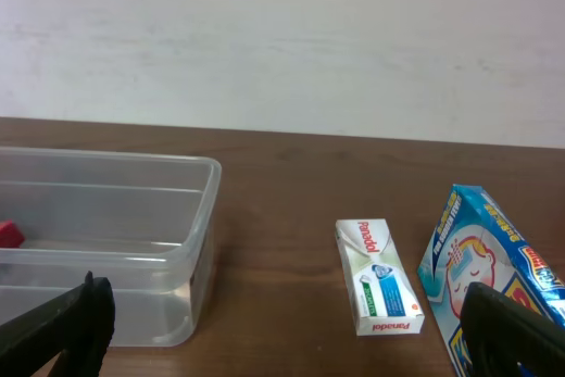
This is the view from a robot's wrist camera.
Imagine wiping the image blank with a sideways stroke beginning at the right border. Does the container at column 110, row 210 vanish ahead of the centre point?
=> No
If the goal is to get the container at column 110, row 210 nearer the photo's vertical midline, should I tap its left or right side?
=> Left
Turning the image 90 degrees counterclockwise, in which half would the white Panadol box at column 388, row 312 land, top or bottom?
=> Top
